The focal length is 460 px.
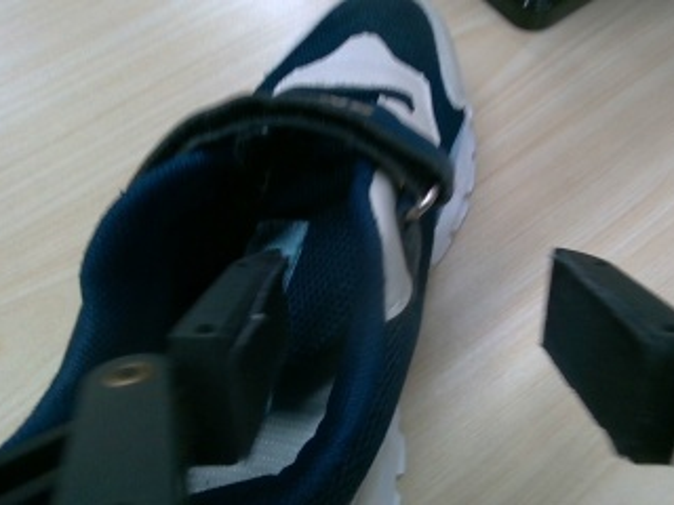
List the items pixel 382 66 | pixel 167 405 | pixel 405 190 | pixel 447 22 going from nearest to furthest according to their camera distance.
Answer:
pixel 167 405
pixel 405 190
pixel 382 66
pixel 447 22

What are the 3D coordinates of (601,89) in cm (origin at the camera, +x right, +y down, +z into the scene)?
(12.1, -7.5, 19.9)

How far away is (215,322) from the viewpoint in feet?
0.239

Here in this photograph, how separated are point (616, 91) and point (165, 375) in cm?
22.1

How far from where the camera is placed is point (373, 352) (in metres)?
0.114

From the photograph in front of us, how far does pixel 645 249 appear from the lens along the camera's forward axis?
171 millimetres

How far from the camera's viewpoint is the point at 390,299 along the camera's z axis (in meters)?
0.115

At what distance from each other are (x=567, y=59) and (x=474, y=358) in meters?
0.149

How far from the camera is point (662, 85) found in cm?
19.6

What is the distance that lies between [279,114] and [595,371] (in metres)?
0.081

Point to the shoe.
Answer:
(348, 95)

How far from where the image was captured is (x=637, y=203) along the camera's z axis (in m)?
0.178

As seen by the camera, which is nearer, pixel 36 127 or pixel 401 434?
pixel 401 434

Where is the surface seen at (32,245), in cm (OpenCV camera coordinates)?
(-13.2, -0.3, 20.9)

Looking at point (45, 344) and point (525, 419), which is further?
point (45, 344)

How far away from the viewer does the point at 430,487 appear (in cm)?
15.3

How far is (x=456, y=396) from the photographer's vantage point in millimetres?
162

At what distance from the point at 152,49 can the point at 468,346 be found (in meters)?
0.214
